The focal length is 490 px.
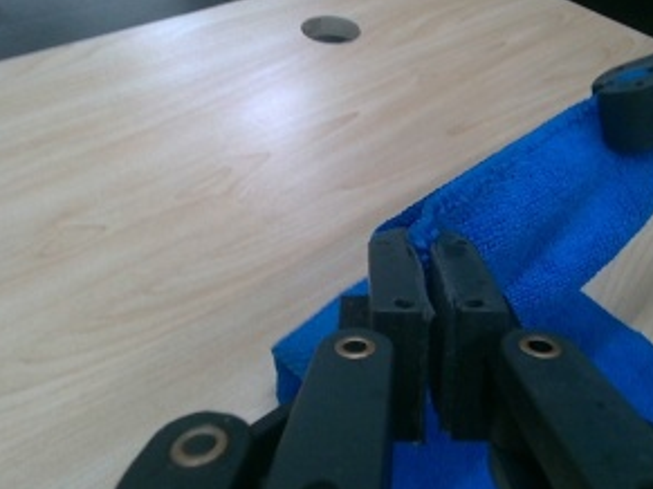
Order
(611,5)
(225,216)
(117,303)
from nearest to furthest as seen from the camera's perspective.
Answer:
(117,303)
(225,216)
(611,5)

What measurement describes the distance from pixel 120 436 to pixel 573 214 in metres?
0.179

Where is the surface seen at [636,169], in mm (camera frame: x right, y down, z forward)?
(104, -25, 155)

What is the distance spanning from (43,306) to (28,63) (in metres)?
0.212

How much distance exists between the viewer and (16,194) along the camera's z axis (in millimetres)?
269

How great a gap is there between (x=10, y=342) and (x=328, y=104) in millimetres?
227

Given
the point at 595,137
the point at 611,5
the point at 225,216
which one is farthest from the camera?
the point at 611,5

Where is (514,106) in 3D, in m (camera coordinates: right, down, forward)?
(0.137, -0.101, 0.344)

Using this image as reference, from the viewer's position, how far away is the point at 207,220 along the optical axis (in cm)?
26.1

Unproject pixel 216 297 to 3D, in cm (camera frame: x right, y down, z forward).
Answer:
(-5.0, 2.4, 23.0)

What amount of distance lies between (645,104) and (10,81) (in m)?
0.368

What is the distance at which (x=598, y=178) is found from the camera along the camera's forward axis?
0.493 feet

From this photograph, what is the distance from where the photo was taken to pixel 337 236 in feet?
0.842

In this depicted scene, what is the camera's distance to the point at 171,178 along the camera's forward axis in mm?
281

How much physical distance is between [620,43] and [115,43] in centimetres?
42.8

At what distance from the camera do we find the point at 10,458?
18.3 centimetres

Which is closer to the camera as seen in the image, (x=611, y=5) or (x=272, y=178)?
(x=272, y=178)

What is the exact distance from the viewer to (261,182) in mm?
282

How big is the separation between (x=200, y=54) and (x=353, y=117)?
13.2 cm

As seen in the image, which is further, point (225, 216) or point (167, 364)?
point (225, 216)

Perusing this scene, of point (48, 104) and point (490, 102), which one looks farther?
point (490, 102)

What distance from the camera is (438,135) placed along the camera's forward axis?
0.317 metres

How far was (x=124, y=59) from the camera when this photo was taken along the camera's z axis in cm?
36.1
